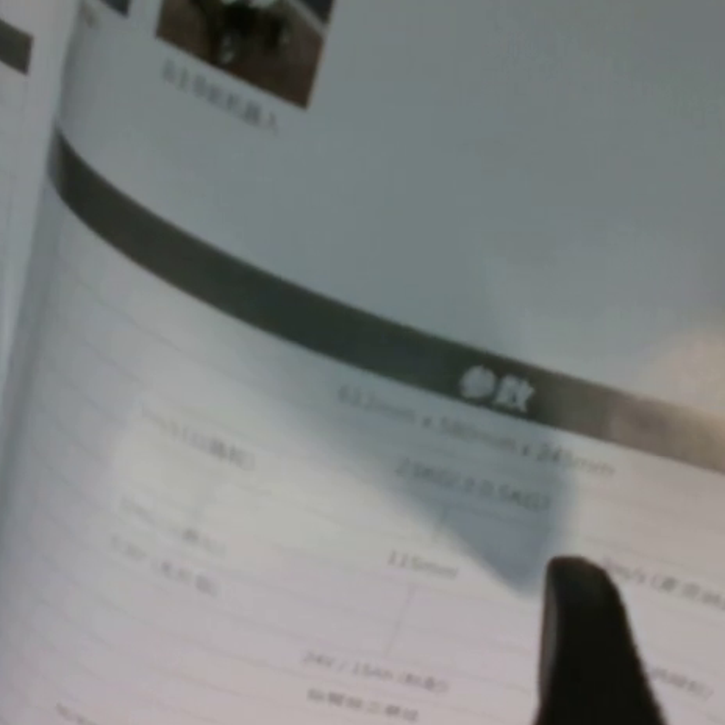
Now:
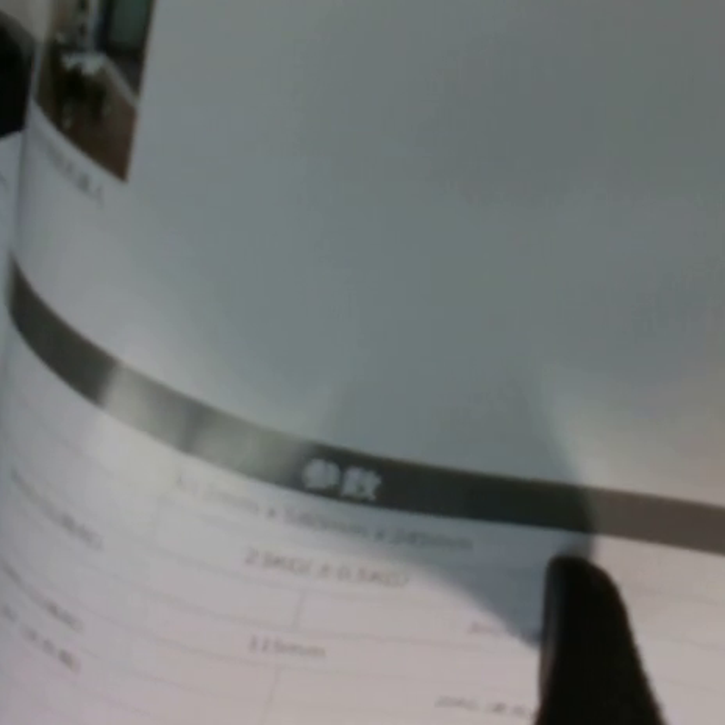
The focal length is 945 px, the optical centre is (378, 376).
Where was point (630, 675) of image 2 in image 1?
on the gripper
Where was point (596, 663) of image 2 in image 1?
on the gripper
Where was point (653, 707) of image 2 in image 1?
on the gripper
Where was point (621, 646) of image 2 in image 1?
on the gripper
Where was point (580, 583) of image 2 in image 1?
on the gripper
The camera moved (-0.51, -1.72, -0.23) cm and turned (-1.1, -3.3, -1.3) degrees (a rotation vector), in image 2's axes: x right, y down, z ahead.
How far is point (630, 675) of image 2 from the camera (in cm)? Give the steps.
In image 1: it moves with the camera, so can't triangulate
Depth by eye ≈ 9.0 cm
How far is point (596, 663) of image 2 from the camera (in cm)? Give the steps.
In image 1: it moves with the camera, so can't triangulate
Depth by eye ≈ 9.1 cm
